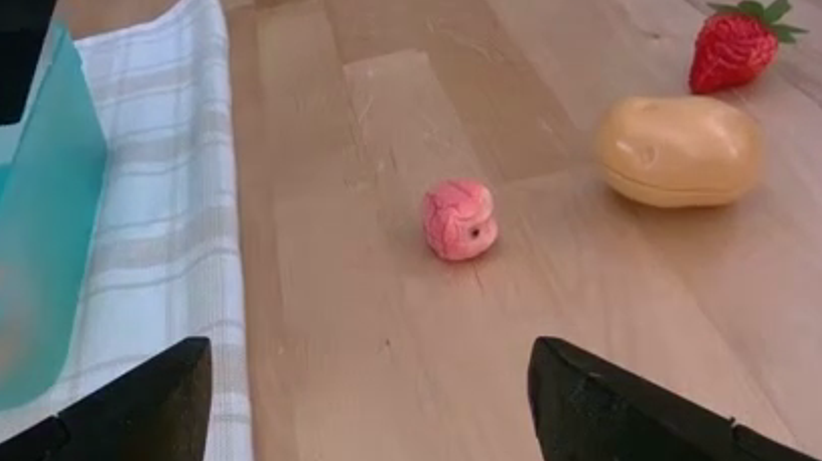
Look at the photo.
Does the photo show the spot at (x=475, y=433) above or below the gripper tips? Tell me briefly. In the photo, the spot at (x=475, y=433) is below the gripper tips.
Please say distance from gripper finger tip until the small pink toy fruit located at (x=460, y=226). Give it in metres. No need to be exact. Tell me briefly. Something like 0.14 m.
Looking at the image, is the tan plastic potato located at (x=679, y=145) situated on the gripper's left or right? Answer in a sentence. I'm going with right.
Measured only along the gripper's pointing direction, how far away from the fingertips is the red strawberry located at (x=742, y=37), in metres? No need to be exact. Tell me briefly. Around 0.19 m forward.
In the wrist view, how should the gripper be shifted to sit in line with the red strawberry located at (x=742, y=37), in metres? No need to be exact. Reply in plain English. Needs 0.17 m right and 0.05 m up to point at the red strawberry located at (x=742, y=37).
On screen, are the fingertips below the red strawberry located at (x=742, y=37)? Yes.
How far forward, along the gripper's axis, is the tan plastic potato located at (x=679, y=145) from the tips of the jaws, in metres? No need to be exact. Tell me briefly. About 0.13 m, forward only.
